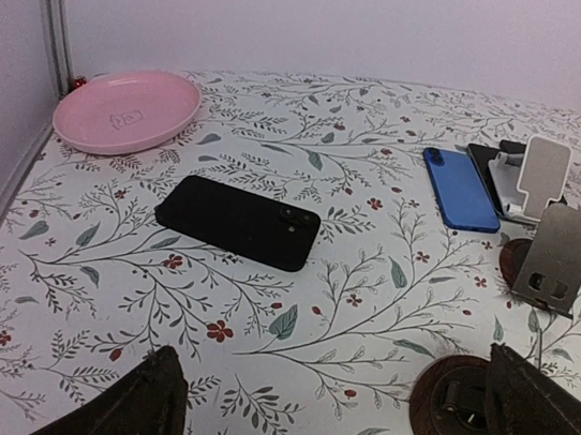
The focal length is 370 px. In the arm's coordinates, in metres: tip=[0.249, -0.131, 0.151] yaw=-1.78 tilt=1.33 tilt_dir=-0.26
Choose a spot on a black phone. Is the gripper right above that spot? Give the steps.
Black phone: pixel (269, 231)
Where the gripper would land: below the image
Error right in the image ~ -0.032 m
Error up in the image ~ 0.181 m
Image right, in the arm's axes = (cos(yaw), sin(yaw)) = (cos(-1.78), sin(-1.78)) = (-0.208, -0.978)
Image up, in the arm's axes = (-sin(yaw), cos(yaw)) = (0.978, -0.208)
Move = error right * image right + error up * image up = -0.032 * (-0.208, -0.978) + 0.181 * (0.978, -0.208) = (0.184, -0.006) m
Target = tip + move = (0.249, -0.131) + (0.184, -0.006) = (0.433, -0.137) m
Length of the move = sqrt(0.184**2 + (-0.006)**2) = 0.184 m
Lined up (within 0.02 m)? 0.184 >= 0.02, so no
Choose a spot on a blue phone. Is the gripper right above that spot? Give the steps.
Blue phone: pixel (467, 210)
Where the gripper would land: below the image
Error right in the image ~ 0.178 m
Error up in the image ~ 0.247 m
Image right, in the arm's axes = (cos(yaw), sin(yaw)) = (cos(-1.78), sin(-1.78)) = (-0.208, -0.978)
Image up, in the arm's axes = (-sin(yaw), cos(yaw)) = (0.978, -0.208)
Move = error right * image right + error up * image up = 0.178 * (-0.208, -0.978) + 0.247 * (0.978, -0.208) = (0.205, -0.225) m
Target = tip + move = (0.249, -0.131) + (0.205, -0.225) = (0.454, -0.356) m
Length of the move = sqrt(0.205**2 + (-0.225)**2) = 0.304 m
Lined up (within 0.02 m)? 0.304 >= 0.02, so no
